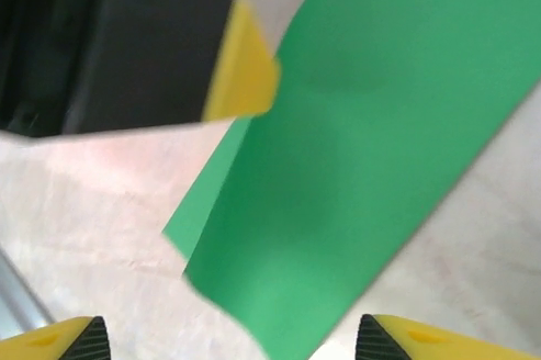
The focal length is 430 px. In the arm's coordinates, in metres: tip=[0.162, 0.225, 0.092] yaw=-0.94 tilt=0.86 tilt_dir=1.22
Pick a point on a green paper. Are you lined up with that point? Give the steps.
Green paper: at (446, 9)
Where the gripper would land if lowered vertically: (354, 308)
Offset right in the picture ≈ 0.044 m
Offset up in the picture ≈ 0.109 m
Picture right, in the arm's axes = (cos(yaw), sin(yaw)) = (cos(-0.94), sin(-0.94)) = (0.590, -0.808)
Picture up, in the arm's axes = (-sin(yaw), cos(yaw)) = (0.808, 0.590)
Move = offset right · picture right + offset up · picture up = 0.044 · (0.590, -0.808) + 0.109 · (0.808, 0.590) = (0.114, 0.029) m
New position = tip + move = (0.162, 0.225) + (0.114, 0.029) = (0.276, 0.254) m
Distance to move = √(0.114² + 0.029²) = 0.118 m
Lined up (within 0.02 m)? 0.118 ≥ 0.02, so no
